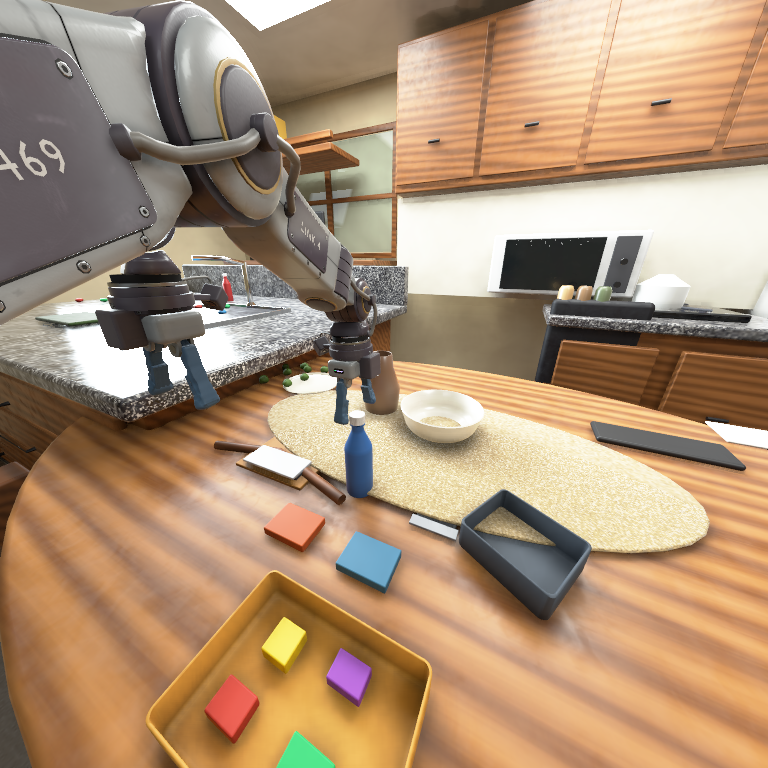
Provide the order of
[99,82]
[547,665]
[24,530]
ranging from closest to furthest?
1. [99,82]
2. [547,665]
3. [24,530]

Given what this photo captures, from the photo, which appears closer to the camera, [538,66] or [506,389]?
[506,389]

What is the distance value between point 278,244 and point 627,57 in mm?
2472

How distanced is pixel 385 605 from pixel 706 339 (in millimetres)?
2016

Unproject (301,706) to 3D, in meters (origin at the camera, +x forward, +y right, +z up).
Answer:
(0.283, -0.083, -0.323)

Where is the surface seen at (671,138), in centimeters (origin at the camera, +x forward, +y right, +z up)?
(152.8, 155.5, 132.8)

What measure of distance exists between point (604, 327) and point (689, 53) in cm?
138.1

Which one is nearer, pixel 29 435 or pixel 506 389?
pixel 506 389

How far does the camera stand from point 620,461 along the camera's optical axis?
2.048 ft

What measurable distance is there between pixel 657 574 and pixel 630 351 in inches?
60.88

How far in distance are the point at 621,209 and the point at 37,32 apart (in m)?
2.517

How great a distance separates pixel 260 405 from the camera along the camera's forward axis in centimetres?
89.1

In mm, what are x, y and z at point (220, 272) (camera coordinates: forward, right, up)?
(2635, -1524, 1040)

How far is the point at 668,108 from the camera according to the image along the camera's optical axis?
1497 mm

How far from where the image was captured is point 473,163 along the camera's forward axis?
1.932 metres

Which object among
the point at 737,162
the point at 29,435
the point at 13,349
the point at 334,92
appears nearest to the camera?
the point at 13,349

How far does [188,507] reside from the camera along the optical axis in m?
0.518

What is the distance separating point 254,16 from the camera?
6.015 ft

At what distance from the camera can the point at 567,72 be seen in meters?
1.604

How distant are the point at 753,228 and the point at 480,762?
8.726 feet

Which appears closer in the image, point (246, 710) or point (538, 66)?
point (246, 710)

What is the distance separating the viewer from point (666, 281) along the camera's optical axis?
64.42 inches

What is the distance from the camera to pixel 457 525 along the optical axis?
1.560 ft
